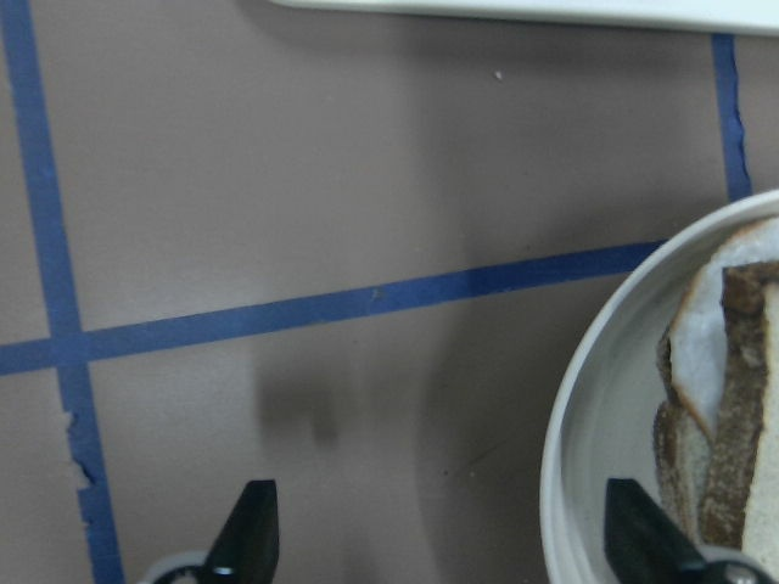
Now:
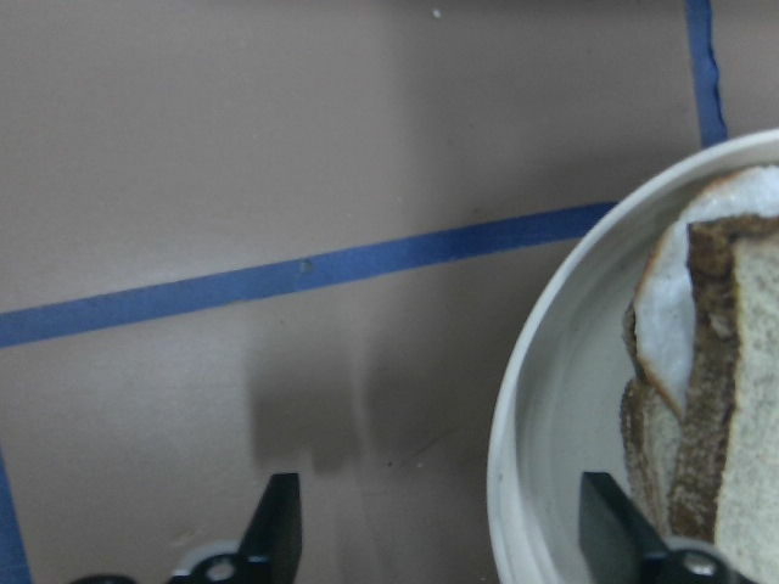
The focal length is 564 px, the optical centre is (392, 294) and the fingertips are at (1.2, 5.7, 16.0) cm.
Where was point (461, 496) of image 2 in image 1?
[508, 504]
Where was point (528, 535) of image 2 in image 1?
[570, 541]
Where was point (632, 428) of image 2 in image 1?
[664, 446]
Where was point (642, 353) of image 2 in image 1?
[676, 378]
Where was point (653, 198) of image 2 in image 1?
[689, 243]
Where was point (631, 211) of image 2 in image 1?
[670, 254]
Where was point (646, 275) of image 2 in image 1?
[681, 310]
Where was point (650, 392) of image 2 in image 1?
[683, 413]
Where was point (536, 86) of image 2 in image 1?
[584, 140]
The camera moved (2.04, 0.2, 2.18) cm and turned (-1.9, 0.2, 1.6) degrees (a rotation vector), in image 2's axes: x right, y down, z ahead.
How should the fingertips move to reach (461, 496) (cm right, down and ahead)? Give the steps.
Match in image 1: (508, 504)
Lens distortion: small
With the camera's turn undone = (508, 504) rotated by (1.9, -0.2, -1.6) degrees = (510, 480)
Parallax in x = 510 - 461 = 49 px
Pixels from centre = 510 - 392 = 118 px
Depth = (focal length × move right - pixels from centre × move ahead) / parallax = (564 × 2.04 - 118 × 2.18) / 49 = (1150.56 - 257.24) / 49 = 893.32 / 49 = 18.2 cm
Right of the camera = (x - centre x) × depth / focal length = (461 - 392) × 18.2 / 564 = 2.2 cm
Down from the camera = (y - centre y) × depth / focal length = (496 - 294) × 18.2 / 564 = 6.5 cm
Offset = (right, down, depth) - fingertips = (2.2, 6.5, 18.2) - (1.2, 5.7, 16.0) = (1.0, 0.8, 2.2) cm
Between the fingers? no
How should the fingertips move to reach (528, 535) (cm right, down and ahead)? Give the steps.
Match in image 1: (570, 541)
Lens distortion: small
With the camera's turn undone = (570, 541) rotated by (1.9, -0.2, -1.6) degrees = (572, 514)
Parallax in x = 572 - 528 = 44 px
Pixels from centre = 572 - 392 = 180 px
Depth = (focal length × move right - pixels from centre × move ahead) / parallax = (564 × 2.04 - 180 × 2.18) / 44 = (1150.56 - 392.4) / 44 = 758.16 / 44 = 17.2 cm
Right of the camera = (x - centre x) × depth / focal length = (528 - 392) × 17.2 / 564 = 4.1 cm
Down from the camera = (y - centre y) × depth / focal length = (535 - 294) × 17.2 / 564 = 7.3 cm
Offset = (right, down, depth) - fingertips = (4.1, 7.3, 17.2) - (1.2, 5.7, 16.0) = (2.9, 1.6, 1.2) cm
Between the fingers? no
